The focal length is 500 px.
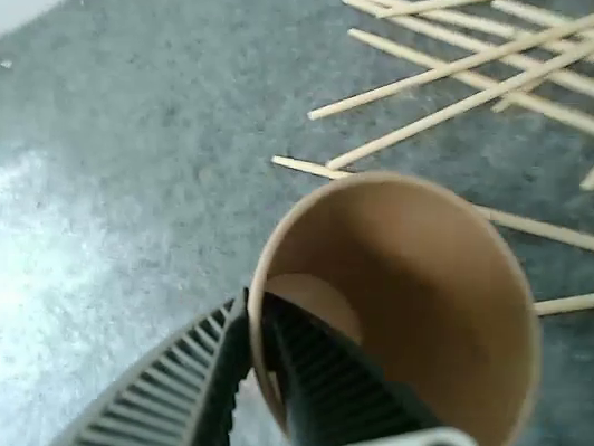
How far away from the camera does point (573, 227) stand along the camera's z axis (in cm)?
21.6

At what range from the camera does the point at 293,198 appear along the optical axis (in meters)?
0.275

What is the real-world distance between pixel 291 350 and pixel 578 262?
16.1 cm

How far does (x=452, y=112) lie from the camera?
0.250 m

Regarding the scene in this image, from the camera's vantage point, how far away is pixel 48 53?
410 mm

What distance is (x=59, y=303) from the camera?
32.9cm

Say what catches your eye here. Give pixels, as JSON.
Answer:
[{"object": "paper cup", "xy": [417, 288]}]

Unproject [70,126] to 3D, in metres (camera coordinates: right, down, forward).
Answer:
(-0.166, -0.071, 0.371)

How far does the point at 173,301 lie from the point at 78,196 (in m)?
0.118

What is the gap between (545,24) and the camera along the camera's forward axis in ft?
0.796

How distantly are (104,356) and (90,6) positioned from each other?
0.276m

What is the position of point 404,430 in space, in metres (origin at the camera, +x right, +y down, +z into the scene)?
(0.017, 0.033, 0.082)

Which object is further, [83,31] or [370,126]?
[83,31]

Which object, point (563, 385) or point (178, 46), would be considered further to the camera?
point (178, 46)

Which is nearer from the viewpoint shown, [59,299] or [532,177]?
[532,177]

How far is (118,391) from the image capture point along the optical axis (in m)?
0.091

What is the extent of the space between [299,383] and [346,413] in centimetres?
1.1

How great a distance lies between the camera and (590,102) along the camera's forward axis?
22.5 cm
